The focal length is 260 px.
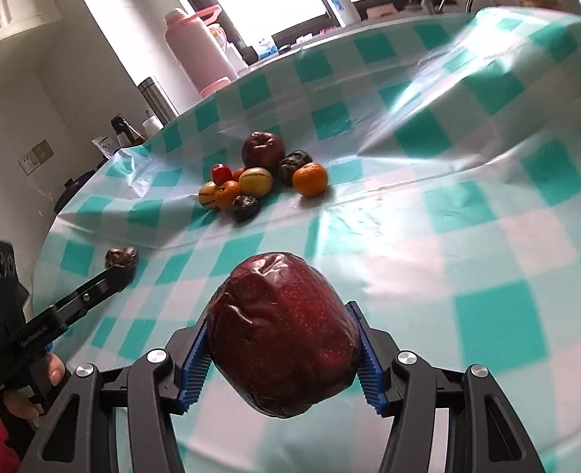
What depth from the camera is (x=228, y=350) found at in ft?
0.25

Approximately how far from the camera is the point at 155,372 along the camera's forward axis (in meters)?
0.06

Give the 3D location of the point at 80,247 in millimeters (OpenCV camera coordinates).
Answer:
(-364, 17, 338)

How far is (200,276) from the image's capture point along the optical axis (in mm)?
278

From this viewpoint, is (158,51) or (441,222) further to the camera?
(158,51)

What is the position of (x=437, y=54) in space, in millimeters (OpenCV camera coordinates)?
(232, -284, 277)

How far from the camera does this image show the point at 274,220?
294 millimetres

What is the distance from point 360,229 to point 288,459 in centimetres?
18.3

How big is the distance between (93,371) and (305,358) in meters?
0.07

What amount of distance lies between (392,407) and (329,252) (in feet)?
0.54

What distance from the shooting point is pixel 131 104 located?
2.271 ft

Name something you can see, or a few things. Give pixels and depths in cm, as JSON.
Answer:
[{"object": "red apple", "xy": [284, 337], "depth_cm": 7.1}]

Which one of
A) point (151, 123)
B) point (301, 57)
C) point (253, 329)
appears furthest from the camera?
point (151, 123)

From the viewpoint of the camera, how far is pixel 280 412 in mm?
71

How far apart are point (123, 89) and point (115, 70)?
9.1 cm

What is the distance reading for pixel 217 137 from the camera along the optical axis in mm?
443

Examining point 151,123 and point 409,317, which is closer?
point 409,317

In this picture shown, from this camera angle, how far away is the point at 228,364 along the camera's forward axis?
0.07 meters
